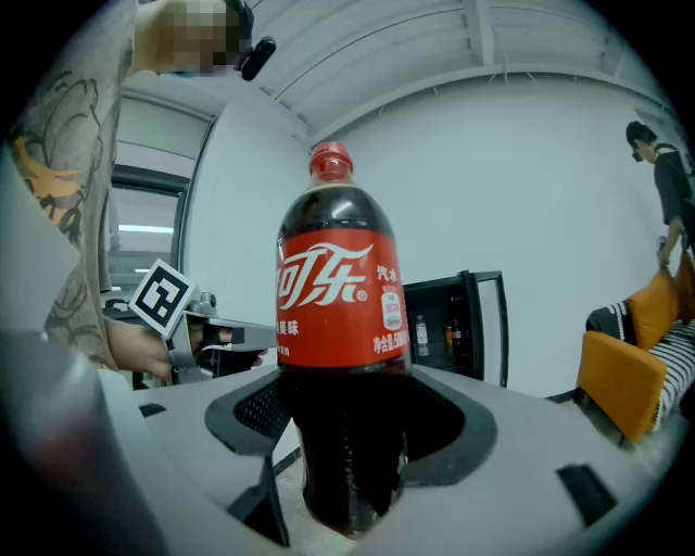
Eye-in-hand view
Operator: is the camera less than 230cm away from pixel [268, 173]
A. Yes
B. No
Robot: A
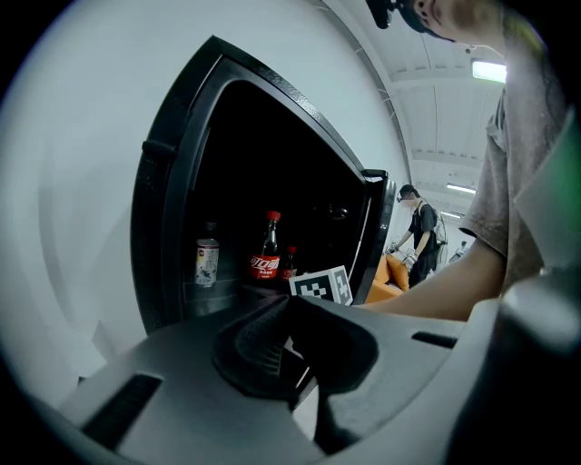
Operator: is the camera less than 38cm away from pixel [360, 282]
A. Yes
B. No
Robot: A
